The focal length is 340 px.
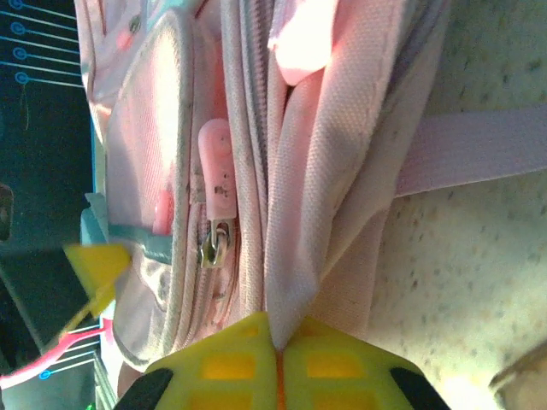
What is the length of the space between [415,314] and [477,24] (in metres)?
0.107

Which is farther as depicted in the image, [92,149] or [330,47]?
[92,149]

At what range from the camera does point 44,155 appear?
57.7cm

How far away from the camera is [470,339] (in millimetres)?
119

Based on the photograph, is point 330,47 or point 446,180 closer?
point 330,47

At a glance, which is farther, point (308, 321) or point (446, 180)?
point (446, 180)

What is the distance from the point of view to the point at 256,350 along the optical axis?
0.070 meters

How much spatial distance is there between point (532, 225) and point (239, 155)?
3.70 inches

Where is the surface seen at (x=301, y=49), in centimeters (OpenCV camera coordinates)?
(0.7, -4.1, 8.5)

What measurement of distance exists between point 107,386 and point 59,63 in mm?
580

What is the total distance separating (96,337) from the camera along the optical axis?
0.682m

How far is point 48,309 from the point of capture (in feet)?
0.606

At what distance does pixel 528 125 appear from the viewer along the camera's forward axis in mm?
100

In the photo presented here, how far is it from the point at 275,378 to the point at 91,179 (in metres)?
0.673

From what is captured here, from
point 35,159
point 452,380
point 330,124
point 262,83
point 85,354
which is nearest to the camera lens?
point 330,124

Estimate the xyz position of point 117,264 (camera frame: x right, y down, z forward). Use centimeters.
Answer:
(-10.0, 3.5, 21.1)

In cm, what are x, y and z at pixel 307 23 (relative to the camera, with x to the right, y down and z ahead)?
(0.8, -4.5, 8.1)

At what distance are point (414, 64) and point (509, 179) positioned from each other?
50 mm

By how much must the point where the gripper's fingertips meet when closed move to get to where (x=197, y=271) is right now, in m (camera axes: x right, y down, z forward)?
(-0.034, -0.008, 0.049)

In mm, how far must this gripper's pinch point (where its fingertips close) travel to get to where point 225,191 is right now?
55

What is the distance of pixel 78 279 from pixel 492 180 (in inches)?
8.27

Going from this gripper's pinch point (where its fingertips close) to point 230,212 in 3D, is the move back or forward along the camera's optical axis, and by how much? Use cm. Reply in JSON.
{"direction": "forward", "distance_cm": 3.2}

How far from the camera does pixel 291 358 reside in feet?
0.219

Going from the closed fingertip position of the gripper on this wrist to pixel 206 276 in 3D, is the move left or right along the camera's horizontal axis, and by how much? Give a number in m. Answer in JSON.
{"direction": "left", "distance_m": 0.030}

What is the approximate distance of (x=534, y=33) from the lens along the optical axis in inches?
3.88

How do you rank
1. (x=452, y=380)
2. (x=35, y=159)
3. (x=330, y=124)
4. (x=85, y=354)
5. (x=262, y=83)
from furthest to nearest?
(x=85, y=354), (x=35, y=159), (x=452, y=380), (x=262, y=83), (x=330, y=124)

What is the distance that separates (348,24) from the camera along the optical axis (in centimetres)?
7.6
